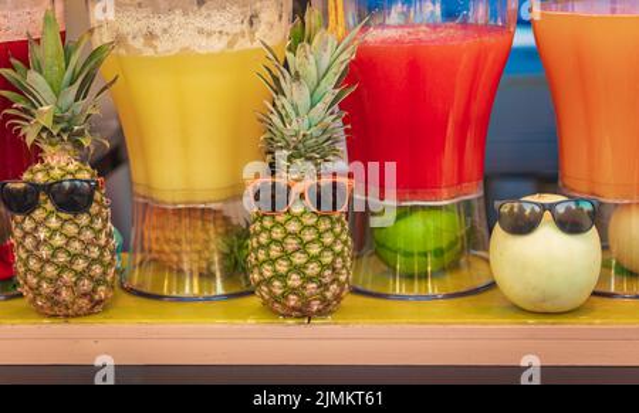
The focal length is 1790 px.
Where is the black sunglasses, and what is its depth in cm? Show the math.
Pixel: (534, 216)
Edges: (499, 216), (595, 215)
Apparent span = √((595 − 499)² + (216 − 215)²) = 96 px
True span ≈ 13.5 cm
Depth = focal length × true span ÷ apparent span = 1790 × 13.5 ÷ 96 = 251.7 cm
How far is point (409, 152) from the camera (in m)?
2.601
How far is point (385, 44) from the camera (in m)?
2.553
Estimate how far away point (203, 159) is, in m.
2.611
